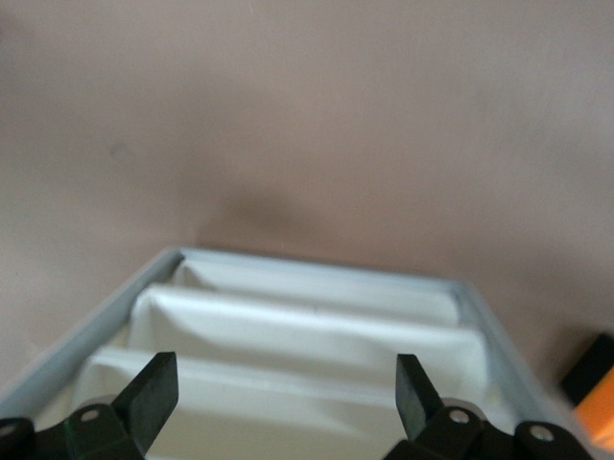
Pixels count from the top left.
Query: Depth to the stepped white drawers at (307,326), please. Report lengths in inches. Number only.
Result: 10.8
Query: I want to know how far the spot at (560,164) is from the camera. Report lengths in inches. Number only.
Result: 11.8
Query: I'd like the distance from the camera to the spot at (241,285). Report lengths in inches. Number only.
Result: 13.8
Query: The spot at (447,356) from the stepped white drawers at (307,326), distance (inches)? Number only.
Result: 4.1
